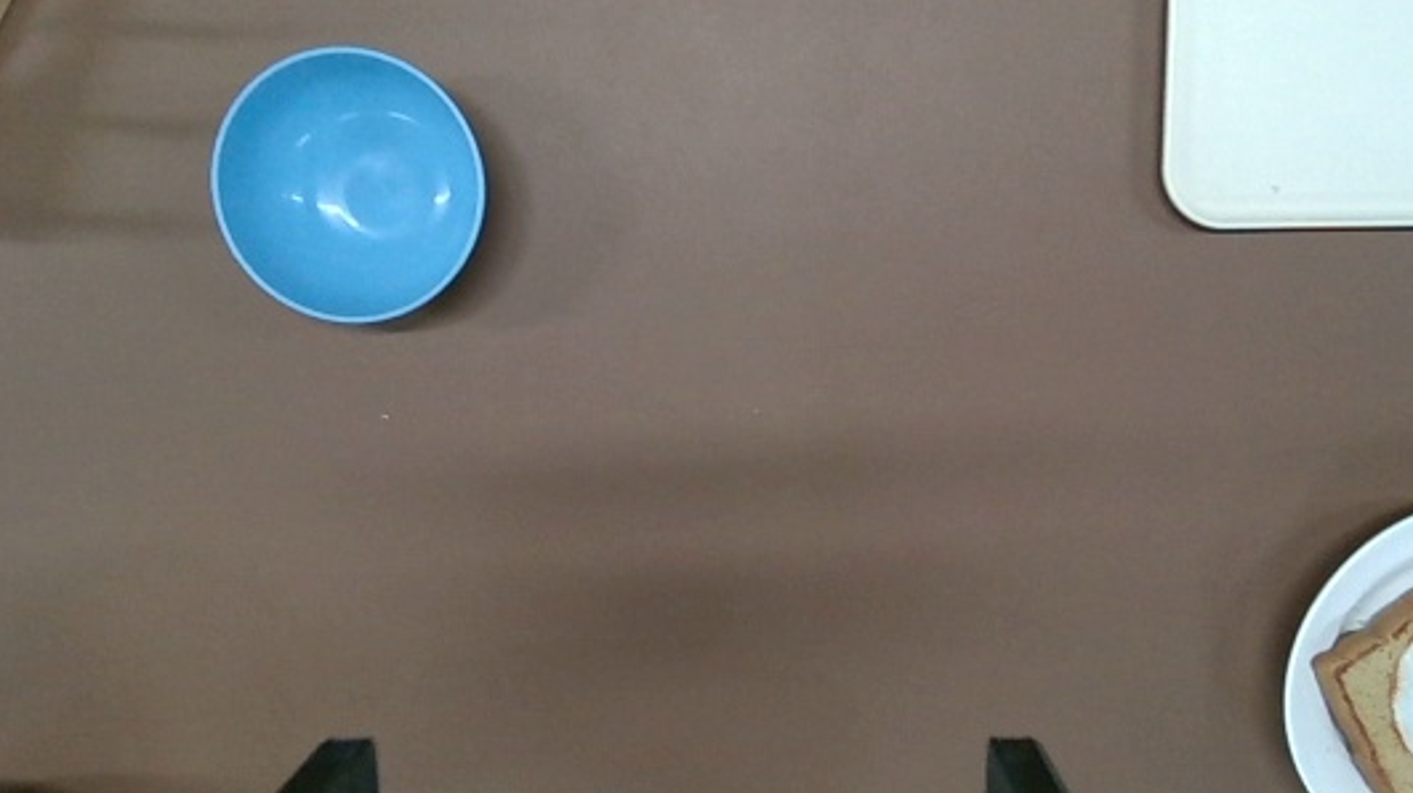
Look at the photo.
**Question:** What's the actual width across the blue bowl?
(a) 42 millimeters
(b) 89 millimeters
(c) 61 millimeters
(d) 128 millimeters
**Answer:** d

